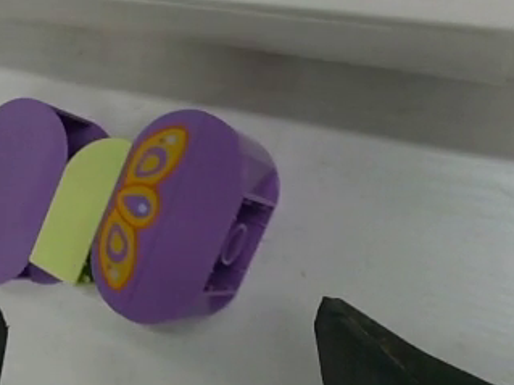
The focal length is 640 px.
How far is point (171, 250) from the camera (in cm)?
17.8
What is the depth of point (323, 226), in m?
0.193
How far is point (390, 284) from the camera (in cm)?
18.4
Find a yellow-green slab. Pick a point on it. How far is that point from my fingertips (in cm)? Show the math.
Where the fingertips would meet: at (159, 315), depth ≈ 14.9 cm
Yellow-green slab: at (68, 211), depth ≈ 19.5 cm
Ahead = object depth - fingertip depth = 19.5 - 14.9 = 4.6 cm
Right of the fingertips ≈ -2.9 cm
Down from the fingertips ≈ -2.6 cm
Total distance = sqrt(ahead^2 + right^2 + down^2) = sqrt(4.6^2 + (-2.9)^2 + (-2.6)^2) = 6.0 cm
